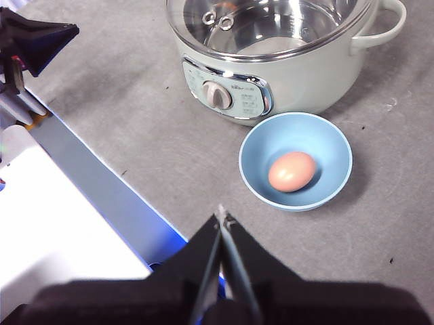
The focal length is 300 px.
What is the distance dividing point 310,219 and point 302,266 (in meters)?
0.054

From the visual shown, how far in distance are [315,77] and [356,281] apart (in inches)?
8.52

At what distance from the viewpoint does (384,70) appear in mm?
429

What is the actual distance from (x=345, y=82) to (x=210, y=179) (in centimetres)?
20.3

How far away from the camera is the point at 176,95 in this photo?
0.482 metres

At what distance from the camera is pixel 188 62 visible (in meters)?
0.353

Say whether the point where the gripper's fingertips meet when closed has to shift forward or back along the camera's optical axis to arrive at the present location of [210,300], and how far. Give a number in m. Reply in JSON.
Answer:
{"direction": "back", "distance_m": 0.033}

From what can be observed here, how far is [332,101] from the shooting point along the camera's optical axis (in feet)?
1.248

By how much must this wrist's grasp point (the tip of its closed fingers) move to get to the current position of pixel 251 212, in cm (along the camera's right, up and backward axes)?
(3.6, -3.6, -23.5)

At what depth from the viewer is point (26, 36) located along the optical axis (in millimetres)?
377

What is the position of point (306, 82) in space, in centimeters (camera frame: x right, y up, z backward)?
(9.1, 8.5, -33.1)

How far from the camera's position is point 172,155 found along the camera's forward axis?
429 millimetres

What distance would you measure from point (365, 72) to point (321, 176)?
184 millimetres

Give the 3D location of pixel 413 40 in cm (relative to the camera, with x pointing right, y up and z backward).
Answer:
(27.7, 17.6, -44.4)

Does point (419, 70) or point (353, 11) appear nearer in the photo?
point (353, 11)

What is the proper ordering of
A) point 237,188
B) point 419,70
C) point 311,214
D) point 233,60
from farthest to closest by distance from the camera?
point 419,70 > point 237,188 > point 311,214 > point 233,60

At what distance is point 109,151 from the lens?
45.2cm

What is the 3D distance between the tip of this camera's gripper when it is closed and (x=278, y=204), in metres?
0.214

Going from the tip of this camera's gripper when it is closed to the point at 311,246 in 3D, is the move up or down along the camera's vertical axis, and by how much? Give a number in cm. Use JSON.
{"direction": "down", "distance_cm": 6.8}

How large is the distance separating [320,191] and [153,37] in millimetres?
411

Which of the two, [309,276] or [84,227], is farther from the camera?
[84,227]

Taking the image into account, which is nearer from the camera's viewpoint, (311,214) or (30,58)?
(311,214)

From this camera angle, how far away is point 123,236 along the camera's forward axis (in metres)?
0.396

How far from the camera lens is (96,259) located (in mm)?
385

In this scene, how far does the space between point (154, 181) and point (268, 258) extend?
0.340 metres

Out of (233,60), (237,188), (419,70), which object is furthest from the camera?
(419,70)

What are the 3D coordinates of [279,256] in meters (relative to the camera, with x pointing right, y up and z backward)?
(0.063, -0.106, -0.339)
